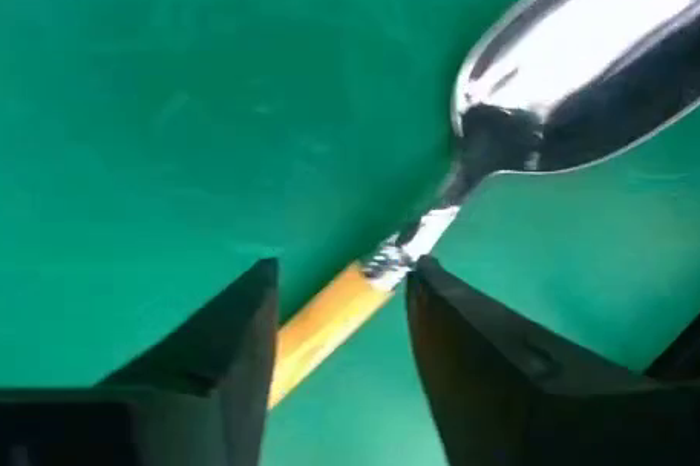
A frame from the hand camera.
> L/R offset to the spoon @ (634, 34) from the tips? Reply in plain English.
Measured sideways from the fingers, the position of the spoon @ (634, 34) is 5.1 centimeters to the right.
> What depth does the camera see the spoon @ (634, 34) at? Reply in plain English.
The spoon @ (634, 34) sits 9.3 centimeters from the camera.
